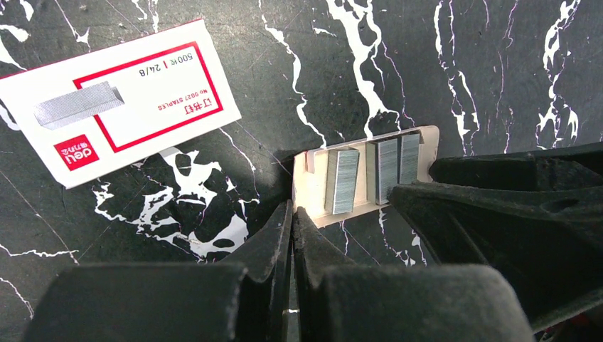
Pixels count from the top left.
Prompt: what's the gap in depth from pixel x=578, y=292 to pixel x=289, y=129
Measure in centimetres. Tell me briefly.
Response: Taking pixel x=578, y=292 as the reference, pixel x=289, y=129 is farther away by 4.7 cm.

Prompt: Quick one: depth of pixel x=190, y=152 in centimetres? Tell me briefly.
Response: Pixel x=190, y=152 has a depth from the camera of 13.1 cm.

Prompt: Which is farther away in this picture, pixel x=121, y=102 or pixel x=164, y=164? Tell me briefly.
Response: From the camera's viewpoint, the farther of pixel x=121, y=102 and pixel x=164, y=164 is pixel x=164, y=164.

